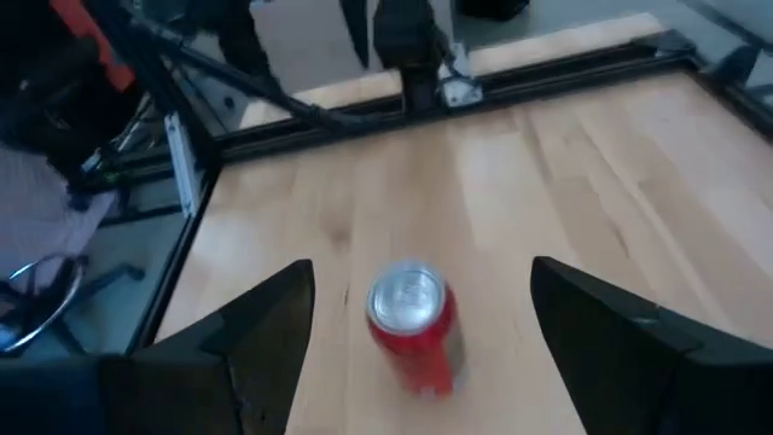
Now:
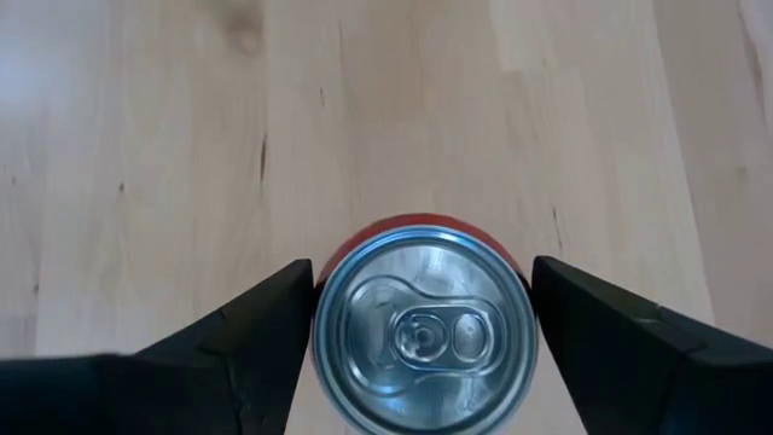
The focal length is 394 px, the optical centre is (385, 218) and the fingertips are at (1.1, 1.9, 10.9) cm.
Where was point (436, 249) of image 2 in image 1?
[416, 274]
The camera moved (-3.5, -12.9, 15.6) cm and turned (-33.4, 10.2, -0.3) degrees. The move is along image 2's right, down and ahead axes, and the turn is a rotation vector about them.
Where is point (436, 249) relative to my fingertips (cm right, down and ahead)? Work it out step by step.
In image 1: (416, 274)
Lens distortion: small
Corrected for the turn = (416, 274) rotated by (33.4, -10.2, 0.3) degrees = (343, 31)
Parallax in y = 31 - 249 = -218 px
Pixels from centre = 31 - 218 = -187 px
Depth = (focal length * move down - pixels from centre * move ahead) / parallax = (394 * (-12.9) - (-187) * 15.6) / (-218) = (-5082.6 - (-2917.2)) / (-218) = -2165.4 / (-218) = 9.9 cm
Right of the camera = (x - centre x) * depth / focal length = (436 - 385) * 9.9 / 394 = 1.3 cm
Down from the camera = (y - centre y) * depth / focal length = (249 - 218) * 9.9 / 394 = 0.8 cm
From the fingertips = (right, down, depth) - fingertips = (1.3, 0.8, 9.9) - (1.1, 1.9, 10.9) = (0.2, -1.1, -1.0) cm
Between the fingers? maybe
